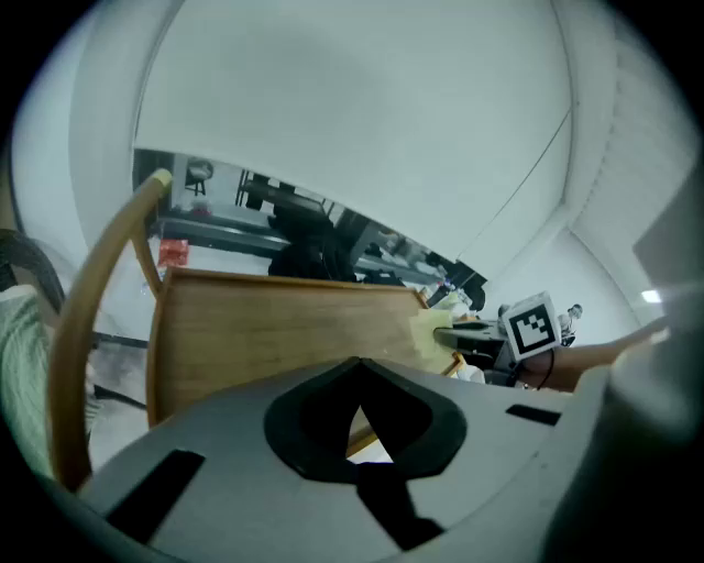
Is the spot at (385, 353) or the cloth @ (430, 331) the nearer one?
the cloth @ (430, 331)
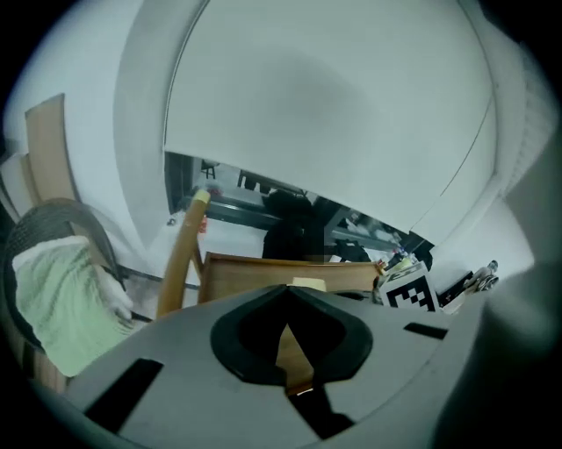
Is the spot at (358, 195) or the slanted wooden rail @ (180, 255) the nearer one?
the slanted wooden rail @ (180, 255)
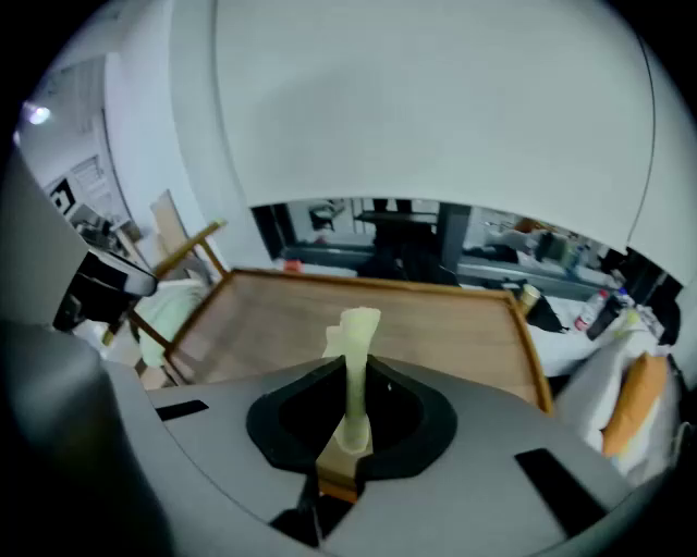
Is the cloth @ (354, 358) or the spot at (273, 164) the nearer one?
the cloth @ (354, 358)
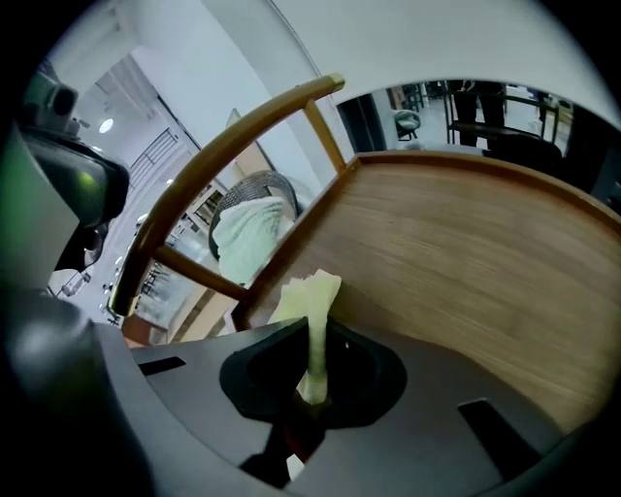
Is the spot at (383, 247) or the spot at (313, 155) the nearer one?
the spot at (383, 247)
